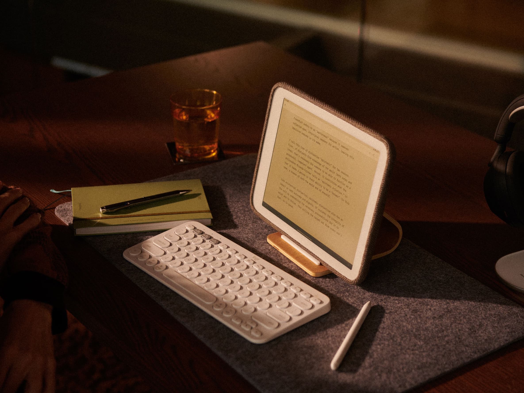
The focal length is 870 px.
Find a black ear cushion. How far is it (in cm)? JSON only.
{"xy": [513, 187], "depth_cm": 118.8}
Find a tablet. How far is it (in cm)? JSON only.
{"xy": [322, 181], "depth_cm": 117.1}
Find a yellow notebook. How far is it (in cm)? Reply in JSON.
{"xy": [141, 212], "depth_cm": 128.5}
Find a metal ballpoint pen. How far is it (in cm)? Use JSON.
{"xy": [142, 201], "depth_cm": 130.4}
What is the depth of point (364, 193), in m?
1.116
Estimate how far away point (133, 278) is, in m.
1.158
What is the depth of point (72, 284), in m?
1.154
